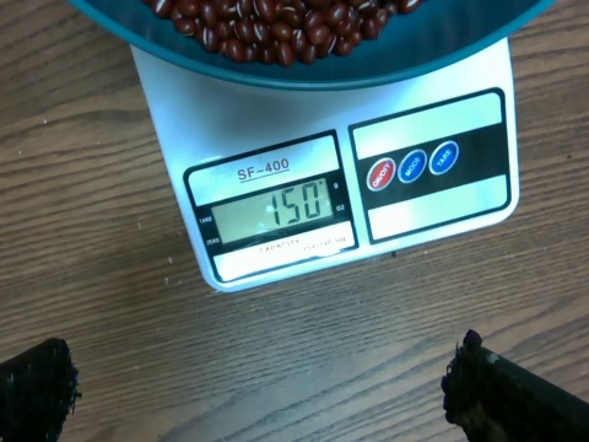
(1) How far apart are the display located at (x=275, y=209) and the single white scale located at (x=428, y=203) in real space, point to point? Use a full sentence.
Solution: Measured in 3D, the distance from the display located at (x=275, y=209) to the single white scale located at (x=428, y=203) is 71 mm.
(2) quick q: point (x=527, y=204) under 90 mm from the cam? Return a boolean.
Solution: false
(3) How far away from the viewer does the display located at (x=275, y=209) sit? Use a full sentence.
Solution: The display located at (x=275, y=209) has a depth from the camera of 179 mm.
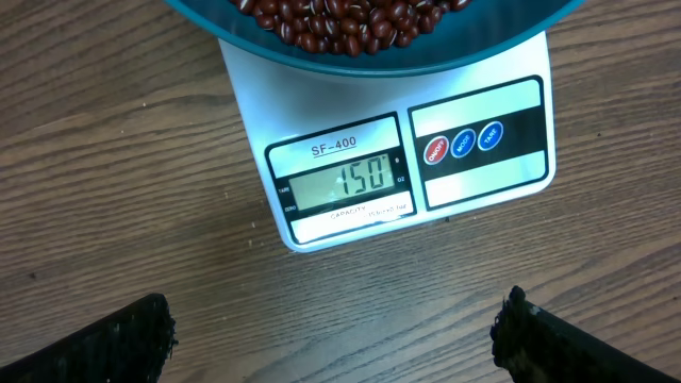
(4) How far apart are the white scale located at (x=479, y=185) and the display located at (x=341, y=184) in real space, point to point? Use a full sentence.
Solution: Measured in 3D, the distance from the white scale located at (x=479, y=185) to the display located at (x=341, y=184) is 74 mm.
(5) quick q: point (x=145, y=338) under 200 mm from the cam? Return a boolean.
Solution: true
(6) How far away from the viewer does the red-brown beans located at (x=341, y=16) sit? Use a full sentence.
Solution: The red-brown beans located at (x=341, y=16) has a depth from the camera of 129 mm.
